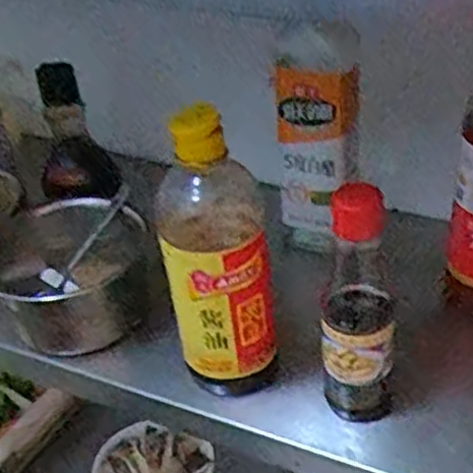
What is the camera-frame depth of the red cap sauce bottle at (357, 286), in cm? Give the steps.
Edges: (358, 181), (357, 421)
Physical size parallel to the image plane ≈ 15.4 cm
Apparent size = √((358 - 357)² + (421 - 181)²) = 240 px
Focal length ≈ 750 px
Depth = focal length × physical size / apparent size = 750 × 15.4 / 240 = 48.1 cm
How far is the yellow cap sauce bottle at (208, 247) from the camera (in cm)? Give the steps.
Edges: (197, 101), (229, 395)
Physical size parallel to the image plane ≈ 19.6 cm
Apparent size = √((229 - 197)² + (395 - 101)²) = 296 px
Depth = focal length × physical size / apparent size = 750 × 19.6 / 296 = 49.7 cm
